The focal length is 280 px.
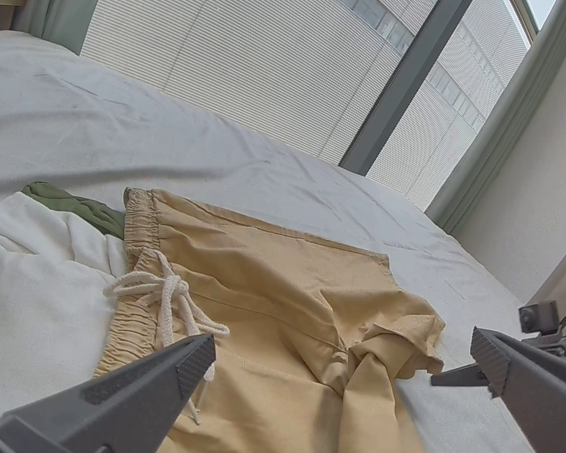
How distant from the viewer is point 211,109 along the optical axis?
112.4 centimetres

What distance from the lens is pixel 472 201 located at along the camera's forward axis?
5.458ft

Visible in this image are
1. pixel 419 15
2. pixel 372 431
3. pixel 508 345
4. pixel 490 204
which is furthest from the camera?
pixel 490 204

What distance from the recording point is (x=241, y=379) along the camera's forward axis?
18.8 centimetres

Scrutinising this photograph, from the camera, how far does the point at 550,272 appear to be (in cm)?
124.4

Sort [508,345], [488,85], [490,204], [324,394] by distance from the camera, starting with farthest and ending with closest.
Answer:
1. [490,204]
2. [488,85]
3. [324,394]
4. [508,345]

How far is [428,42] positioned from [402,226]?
1.02m

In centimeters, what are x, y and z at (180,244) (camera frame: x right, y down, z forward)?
(-9.2, 1.7, 24.4)

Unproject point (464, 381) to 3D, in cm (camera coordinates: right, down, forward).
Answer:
(16.9, 15.8, 21.4)

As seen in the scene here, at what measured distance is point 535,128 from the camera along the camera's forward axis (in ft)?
4.58

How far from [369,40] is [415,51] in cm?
26.6

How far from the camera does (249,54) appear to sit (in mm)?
1033

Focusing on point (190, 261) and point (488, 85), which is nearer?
point (190, 261)

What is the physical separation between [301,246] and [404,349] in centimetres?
25.8

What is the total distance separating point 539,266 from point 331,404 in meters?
1.94

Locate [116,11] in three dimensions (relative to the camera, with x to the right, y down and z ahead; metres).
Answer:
(-0.657, -0.754, 0.777)

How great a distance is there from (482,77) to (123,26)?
1956 millimetres

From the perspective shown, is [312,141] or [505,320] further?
[312,141]

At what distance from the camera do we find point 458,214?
1702 mm

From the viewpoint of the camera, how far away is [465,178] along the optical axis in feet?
5.01

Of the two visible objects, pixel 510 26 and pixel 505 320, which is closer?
pixel 505 320

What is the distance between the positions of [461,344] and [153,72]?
128.4 cm

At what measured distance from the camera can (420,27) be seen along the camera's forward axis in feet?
3.70
